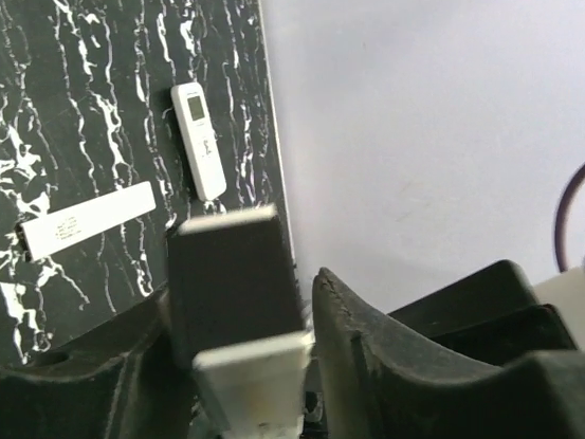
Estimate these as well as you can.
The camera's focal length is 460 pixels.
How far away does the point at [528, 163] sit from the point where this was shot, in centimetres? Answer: I'd estimate 71.6 cm.
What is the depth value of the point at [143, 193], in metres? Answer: About 0.439 m.
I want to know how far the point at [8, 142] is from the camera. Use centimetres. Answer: That's 30.7 cm.
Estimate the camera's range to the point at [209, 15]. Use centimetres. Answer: I'd estimate 59.5 cm.
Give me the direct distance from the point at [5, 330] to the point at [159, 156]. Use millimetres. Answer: It comes to 230 mm.
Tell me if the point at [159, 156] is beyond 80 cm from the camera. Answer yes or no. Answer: no
